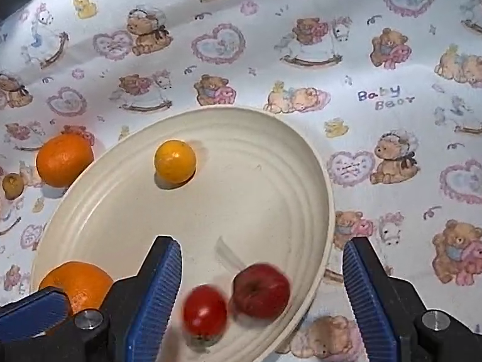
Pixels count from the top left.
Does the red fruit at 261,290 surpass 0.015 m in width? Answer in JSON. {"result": true}
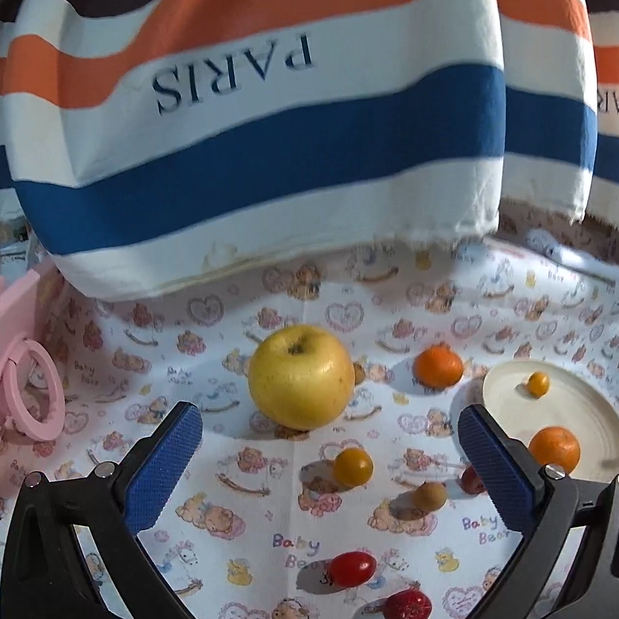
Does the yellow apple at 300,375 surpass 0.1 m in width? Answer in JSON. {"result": false}
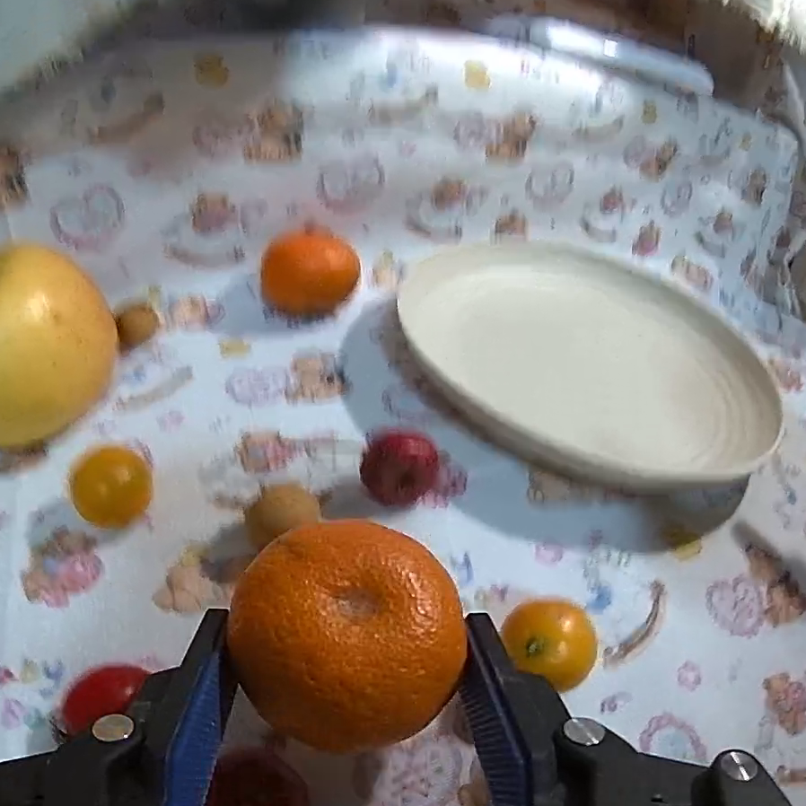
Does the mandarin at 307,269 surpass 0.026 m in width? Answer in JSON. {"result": true}
